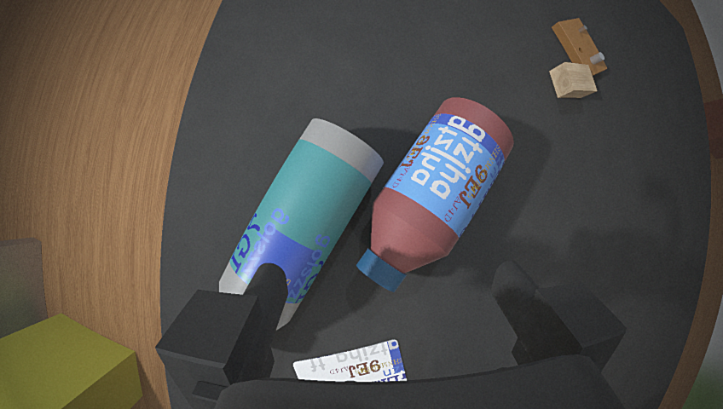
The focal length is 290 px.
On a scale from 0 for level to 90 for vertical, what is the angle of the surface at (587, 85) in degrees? 0
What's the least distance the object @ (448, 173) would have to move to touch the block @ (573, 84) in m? 0.116
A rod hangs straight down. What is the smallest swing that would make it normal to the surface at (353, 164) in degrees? 25
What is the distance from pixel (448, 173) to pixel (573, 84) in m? 0.182
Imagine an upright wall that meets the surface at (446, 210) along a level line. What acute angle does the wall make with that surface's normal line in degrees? 6
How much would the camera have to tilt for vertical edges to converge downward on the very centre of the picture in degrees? 5
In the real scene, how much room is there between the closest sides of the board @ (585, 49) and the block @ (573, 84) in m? 0.008
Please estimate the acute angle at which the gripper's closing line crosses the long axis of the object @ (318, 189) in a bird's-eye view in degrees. 59
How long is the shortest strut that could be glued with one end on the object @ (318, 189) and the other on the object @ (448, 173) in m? 0.007
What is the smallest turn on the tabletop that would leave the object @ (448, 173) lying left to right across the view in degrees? 55
